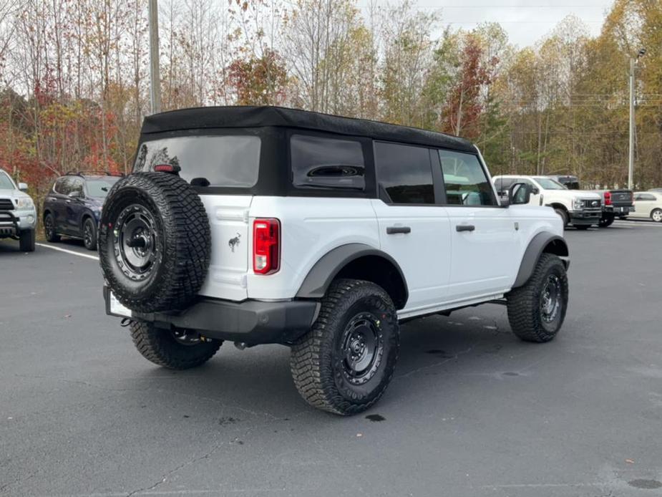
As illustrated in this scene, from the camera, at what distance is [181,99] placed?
22141 millimetres

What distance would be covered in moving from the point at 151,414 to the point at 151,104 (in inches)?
475

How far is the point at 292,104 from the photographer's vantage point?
2112 centimetres

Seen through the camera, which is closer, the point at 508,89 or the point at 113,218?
the point at 113,218

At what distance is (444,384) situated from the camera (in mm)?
5078

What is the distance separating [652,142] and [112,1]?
1407 inches

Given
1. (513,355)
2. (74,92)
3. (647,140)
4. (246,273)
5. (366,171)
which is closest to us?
(246,273)

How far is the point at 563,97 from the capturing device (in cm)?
4762

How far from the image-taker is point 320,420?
4.31m

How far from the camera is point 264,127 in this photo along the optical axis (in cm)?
415

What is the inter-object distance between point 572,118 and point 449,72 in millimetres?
20065

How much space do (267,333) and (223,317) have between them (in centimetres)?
31

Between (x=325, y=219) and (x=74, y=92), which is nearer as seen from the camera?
(x=325, y=219)

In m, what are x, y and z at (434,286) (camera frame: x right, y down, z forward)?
(0.81, 0.30, 5.18)

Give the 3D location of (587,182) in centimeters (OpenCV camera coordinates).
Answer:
(1833, -474, 4694)

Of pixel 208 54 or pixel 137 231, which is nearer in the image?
pixel 137 231

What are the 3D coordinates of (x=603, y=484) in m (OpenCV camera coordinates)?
(1.41, 1.22, 3.39)

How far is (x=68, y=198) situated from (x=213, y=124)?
12.0 metres

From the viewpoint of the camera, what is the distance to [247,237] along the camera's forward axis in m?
3.93

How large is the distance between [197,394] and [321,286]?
1.45 metres

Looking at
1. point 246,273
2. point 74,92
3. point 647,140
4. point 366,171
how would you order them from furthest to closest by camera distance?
1. point 647,140
2. point 74,92
3. point 366,171
4. point 246,273

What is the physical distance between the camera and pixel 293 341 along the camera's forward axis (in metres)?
4.21

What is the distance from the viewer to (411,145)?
17.0ft
